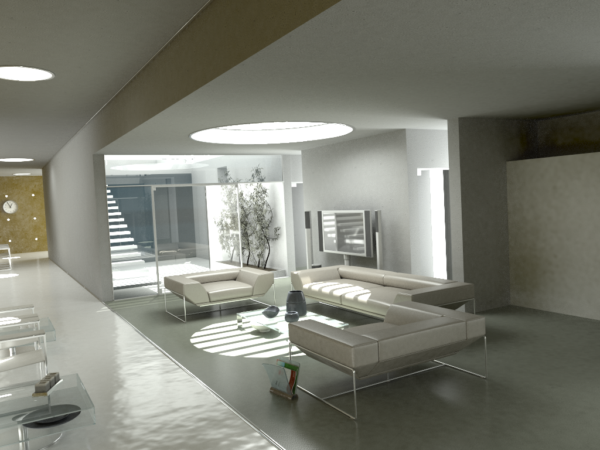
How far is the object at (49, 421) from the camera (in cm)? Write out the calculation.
Endpoints: (24, 426), (81, 412)
Actual span ≈ 43.2 cm
Span in pixels = √((81 − 24)² + (426 − 412)²) = 59 px
Focal length ≈ 520 px
Depth = focal length × actual span / span in pixels = 520 × 43.2 / 59 = 380.7 cm
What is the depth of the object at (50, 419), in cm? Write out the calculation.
Endpoints: (35, 422), (69, 415)
Actual span ≈ 25.4 cm
Span in pixels = √((69 − 35)² + (422 − 415)²) = 35 px
Depth = focal length × actual span / span in pixels = 520 × 25.4 / 35 = 377.4 cm
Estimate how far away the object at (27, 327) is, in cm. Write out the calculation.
Endpoints: (19, 326), (39, 326)
Actual span ≈ 24.3 cm
Span in pixels = 39 − 19 = 20 px
Depth = focal length × actual span / span in pixels = 520 × 24.3 / 20 = 631.8 cm
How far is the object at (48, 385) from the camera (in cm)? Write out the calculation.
Endpoints: (32, 396), (59, 373)
Actual span ≈ 28.0 cm
Span in pixels = √((59 − 32)² + (396 − 373)²) = 35 px
Depth = focal length × actual span / span in pixels = 520 × 28.0 / 35 = 416.0 cm
